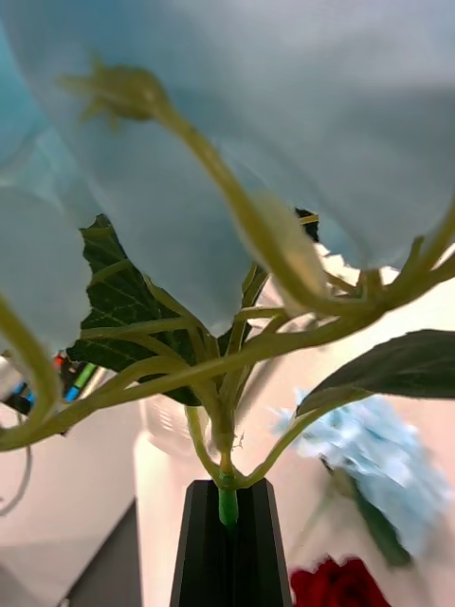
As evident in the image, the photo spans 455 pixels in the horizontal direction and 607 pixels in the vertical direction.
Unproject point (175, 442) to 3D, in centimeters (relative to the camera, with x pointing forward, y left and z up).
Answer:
(70.6, 8.9, -26.1)

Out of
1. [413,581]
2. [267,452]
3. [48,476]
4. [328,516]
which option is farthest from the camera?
[48,476]

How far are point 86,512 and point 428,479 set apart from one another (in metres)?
2.79

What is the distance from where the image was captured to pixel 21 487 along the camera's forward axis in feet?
7.86

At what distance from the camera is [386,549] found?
0.34 meters

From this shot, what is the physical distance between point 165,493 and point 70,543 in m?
2.42

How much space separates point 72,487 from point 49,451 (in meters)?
0.32

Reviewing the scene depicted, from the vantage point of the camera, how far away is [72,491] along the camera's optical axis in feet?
8.16

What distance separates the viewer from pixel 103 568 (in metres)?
2.44

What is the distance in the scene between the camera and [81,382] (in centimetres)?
191.1

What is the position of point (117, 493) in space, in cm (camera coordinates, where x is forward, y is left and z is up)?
(258.4, 73.7, -132.0)

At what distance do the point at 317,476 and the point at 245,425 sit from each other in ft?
0.72

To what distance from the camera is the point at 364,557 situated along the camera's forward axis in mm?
352

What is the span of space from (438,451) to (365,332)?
21.3cm

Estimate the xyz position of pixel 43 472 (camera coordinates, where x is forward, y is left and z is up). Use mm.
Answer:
(2403, 1169, -1094)

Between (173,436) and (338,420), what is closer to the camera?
(338,420)

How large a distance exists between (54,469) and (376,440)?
2602 mm

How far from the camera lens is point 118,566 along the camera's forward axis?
2.28m

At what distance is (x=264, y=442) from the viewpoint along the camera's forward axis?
23.07 inches

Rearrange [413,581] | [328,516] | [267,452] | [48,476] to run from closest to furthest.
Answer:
1. [413,581]
2. [328,516]
3. [267,452]
4. [48,476]

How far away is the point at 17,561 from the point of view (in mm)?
2495

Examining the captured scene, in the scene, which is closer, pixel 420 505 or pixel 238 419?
pixel 420 505

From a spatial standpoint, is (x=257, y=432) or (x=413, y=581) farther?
(x=257, y=432)
